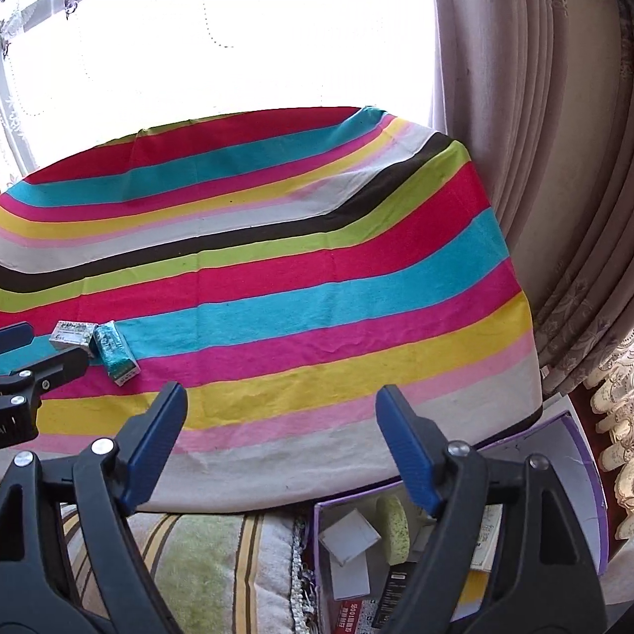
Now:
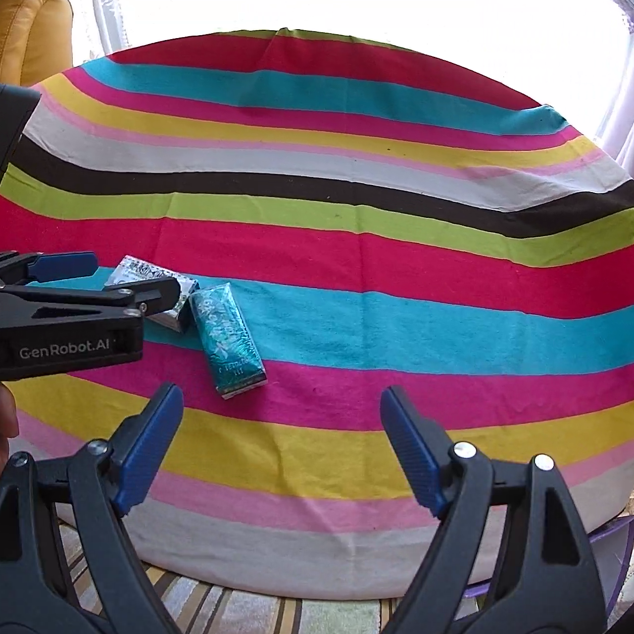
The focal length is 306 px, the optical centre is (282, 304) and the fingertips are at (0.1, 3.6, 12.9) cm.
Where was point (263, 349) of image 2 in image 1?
[137, 353]
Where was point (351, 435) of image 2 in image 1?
[192, 390]
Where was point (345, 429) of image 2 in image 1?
[187, 387]
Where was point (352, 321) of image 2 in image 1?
[189, 325]
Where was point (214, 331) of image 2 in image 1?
[106, 351]
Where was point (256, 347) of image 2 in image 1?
[131, 353]
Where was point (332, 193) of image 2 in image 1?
[182, 249]
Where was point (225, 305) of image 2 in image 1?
[110, 333]
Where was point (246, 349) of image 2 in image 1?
[124, 355]
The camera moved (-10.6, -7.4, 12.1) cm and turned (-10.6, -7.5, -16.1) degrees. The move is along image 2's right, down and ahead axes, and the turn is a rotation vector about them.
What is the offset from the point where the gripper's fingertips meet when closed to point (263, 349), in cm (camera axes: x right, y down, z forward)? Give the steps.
Match in image 1: (137, 353)
Lens distortion: large, but it mostly cancels out here
Corrected for the turn = (137, 353) rotated by (10.6, 7.5, 16.1) degrees = (183, 261)
Disparity in y = 261 - 349 = -88 px
Pixels from centre = 261 - 304 = -43 px
Depth = (focal length * move down - pixels from centre * move ahead) / disparity = (306 * (-7.4) - (-43) * 12.1) / (-88) = (-2264.4 - (-520.3)) / (-88) = -1744.1 / (-88) = 19.8 cm
Right of the camera = (x - centre x) * depth / focal length = (263 - 282) * 19.8 / 306 = -1.2 cm
Down from the camera = (y - centre y) * depth / focal length = (349 - 304) * 19.8 / 306 = 2.9 cm
From the fingertips = (right, down, depth) - fingertips = (-1.2, 2.9, 19.8) - (0.1, 3.6, 12.9) = (-1.3, -0.7, 6.9) cm
Between the fingers? no
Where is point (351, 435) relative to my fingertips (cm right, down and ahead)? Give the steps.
Match in image 1: (192, 390)
Lens distortion: too large to triangulate
Depth: about 17.6 cm
Right of the camera: about 4.4 cm
Down from the camera: about 8.3 cm
From the fingertips = (right, down, depth) - fingertips = (4.4, 8.3, 17.6) - (0.1, 3.6, 12.9) = (4.3, 4.7, 4.7) cm
Between the fingers? no
